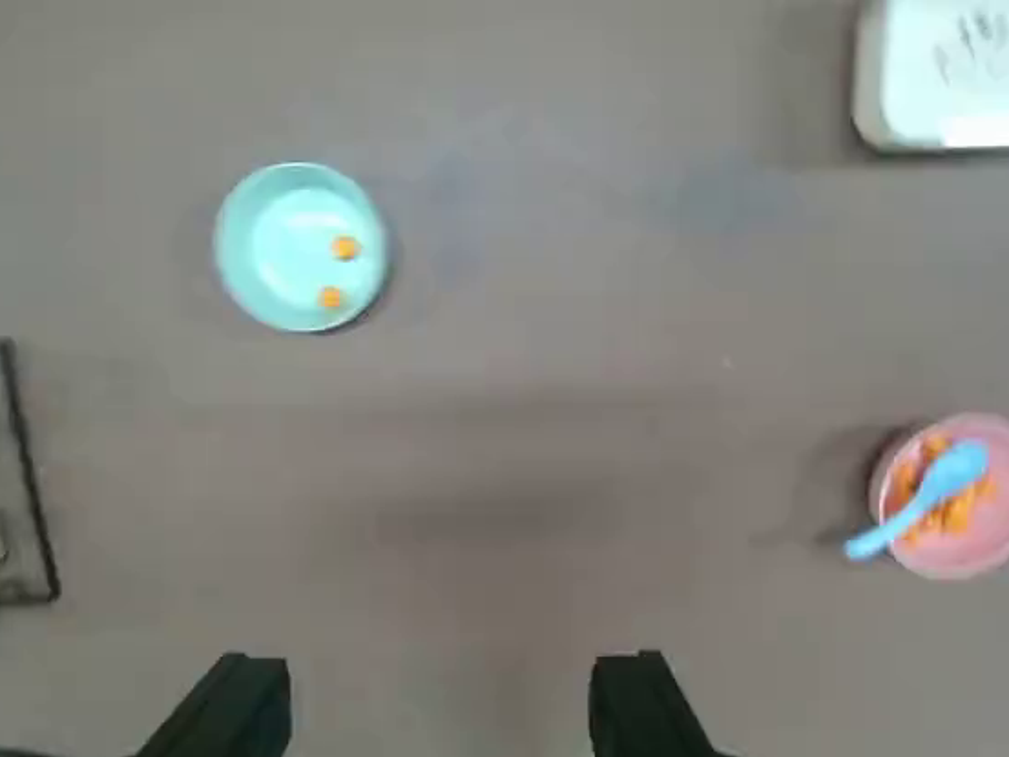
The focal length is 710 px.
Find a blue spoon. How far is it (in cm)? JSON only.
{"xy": [962, 466], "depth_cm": 58.3}
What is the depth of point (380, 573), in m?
0.625
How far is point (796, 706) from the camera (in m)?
0.680
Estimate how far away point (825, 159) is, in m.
0.553
